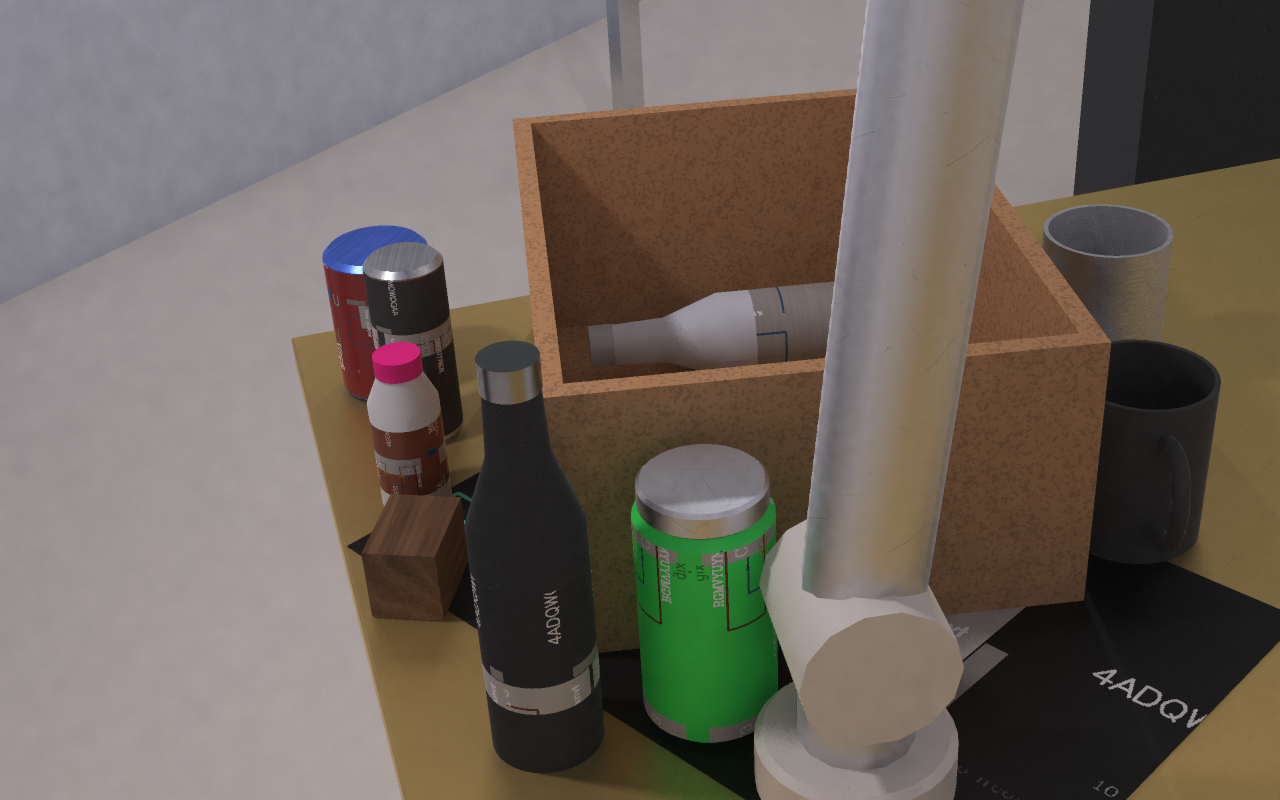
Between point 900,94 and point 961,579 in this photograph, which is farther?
point 961,579

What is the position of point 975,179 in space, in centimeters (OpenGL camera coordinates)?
(13.1, 8.6, -64.3)

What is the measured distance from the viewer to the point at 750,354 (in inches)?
45.36

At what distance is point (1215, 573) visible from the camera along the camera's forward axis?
964 mm

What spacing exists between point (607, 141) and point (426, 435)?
0.28m

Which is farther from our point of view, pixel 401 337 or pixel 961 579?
pixel 401 337

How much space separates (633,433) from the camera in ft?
2.82

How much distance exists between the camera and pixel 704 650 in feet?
2.70

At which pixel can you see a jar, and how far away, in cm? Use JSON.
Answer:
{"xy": [704, 591], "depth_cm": 80.4}

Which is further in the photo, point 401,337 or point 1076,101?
point 1076,101

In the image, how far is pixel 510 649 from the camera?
811mm

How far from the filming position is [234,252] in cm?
351.6

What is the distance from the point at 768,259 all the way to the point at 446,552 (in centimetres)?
40.6

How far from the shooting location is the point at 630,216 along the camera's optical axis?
122.0cm

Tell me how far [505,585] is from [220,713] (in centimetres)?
157.2

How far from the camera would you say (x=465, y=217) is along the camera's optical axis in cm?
360.8

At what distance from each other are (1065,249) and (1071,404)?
0.787ft

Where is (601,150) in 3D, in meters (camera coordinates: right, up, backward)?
(-0.028, 0.181, -1.191)
